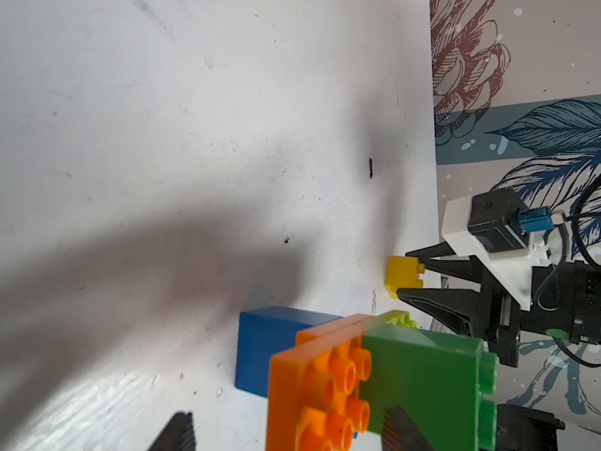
If some code reports x(the orange brick at column 307, row 404) > x(the green brick at column 423, row 390) for this photo, which way across the image, left or right, does its x-axis run?
=> left
Scanning the image column by column from right to left, which do you reach first, the orange brick at column 307, row 404 or the green brick at column 423, row 390?
=> the green brick
